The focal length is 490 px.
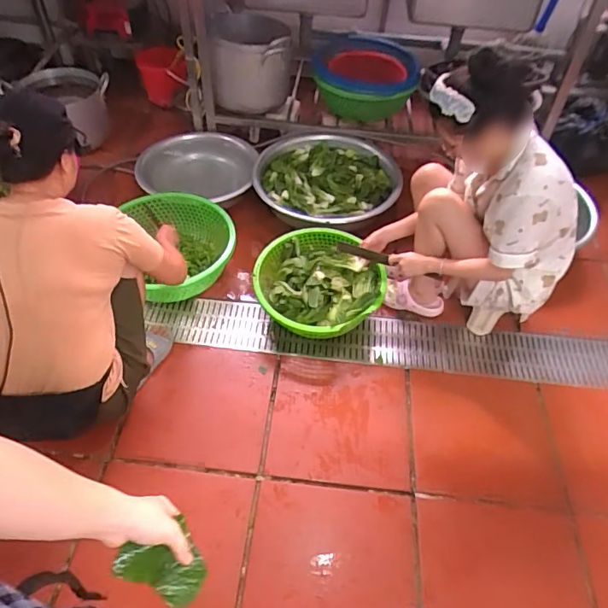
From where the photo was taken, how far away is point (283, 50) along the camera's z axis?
172.1 centimetres

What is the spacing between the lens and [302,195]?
185.8 cm

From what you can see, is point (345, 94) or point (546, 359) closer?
point (546, 359)

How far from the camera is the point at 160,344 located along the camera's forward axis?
4.874ft

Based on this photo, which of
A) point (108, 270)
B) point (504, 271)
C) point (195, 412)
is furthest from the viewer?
point (195, 412)

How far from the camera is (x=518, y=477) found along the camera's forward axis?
4.241 feet

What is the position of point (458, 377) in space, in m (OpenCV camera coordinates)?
(0.480, 0.230, 1.520)

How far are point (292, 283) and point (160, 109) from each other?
1288mm

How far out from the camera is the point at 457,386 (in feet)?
4.91

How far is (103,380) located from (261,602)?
2.082 feet

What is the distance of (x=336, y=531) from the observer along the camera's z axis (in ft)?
4.03

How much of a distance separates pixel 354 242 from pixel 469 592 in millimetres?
1037

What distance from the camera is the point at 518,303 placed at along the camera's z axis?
1.36 meters

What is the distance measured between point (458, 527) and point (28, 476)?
112.1 cm

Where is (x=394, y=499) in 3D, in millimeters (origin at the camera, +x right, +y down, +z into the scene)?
(237, 511, 1271)

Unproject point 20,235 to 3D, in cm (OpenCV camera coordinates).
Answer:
(-60.7, -14.7, 104.3)

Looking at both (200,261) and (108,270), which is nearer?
(108,270)

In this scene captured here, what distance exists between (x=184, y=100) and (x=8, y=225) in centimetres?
125.2

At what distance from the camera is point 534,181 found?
3.558 feet

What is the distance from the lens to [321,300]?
4.942 feet

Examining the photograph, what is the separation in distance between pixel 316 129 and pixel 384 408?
119.9 cm

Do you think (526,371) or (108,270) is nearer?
(108,270)

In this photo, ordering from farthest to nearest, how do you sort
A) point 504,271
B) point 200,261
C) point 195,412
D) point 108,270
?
1. point 200,261
2. point 195,412
3. point 504,271
4. point 108,270
